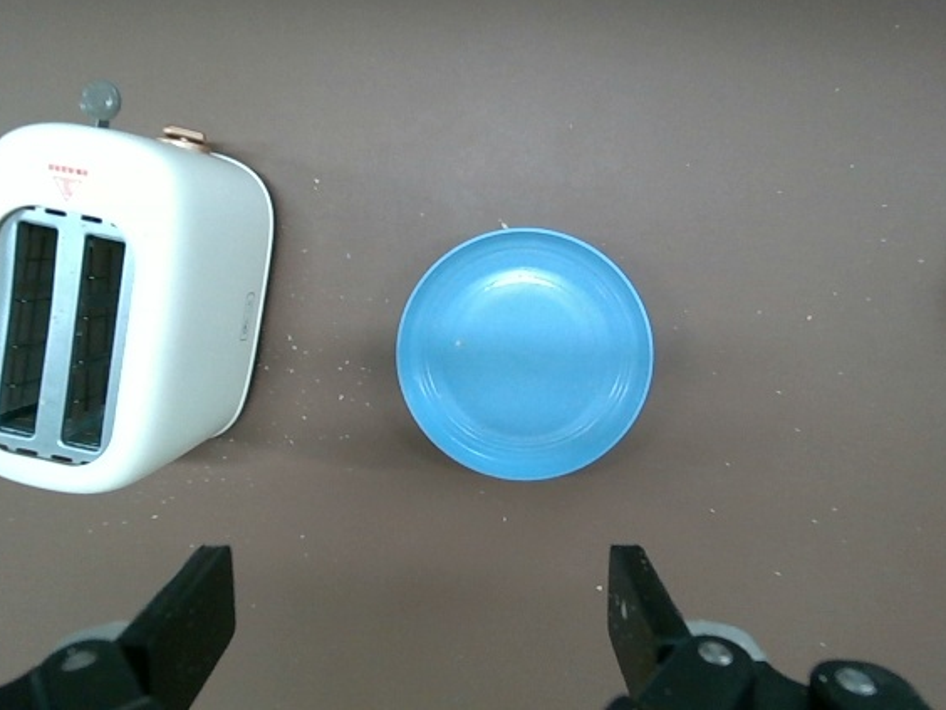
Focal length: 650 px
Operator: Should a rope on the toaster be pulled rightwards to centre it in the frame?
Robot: yes
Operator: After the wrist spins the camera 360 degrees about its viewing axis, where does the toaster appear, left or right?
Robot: left
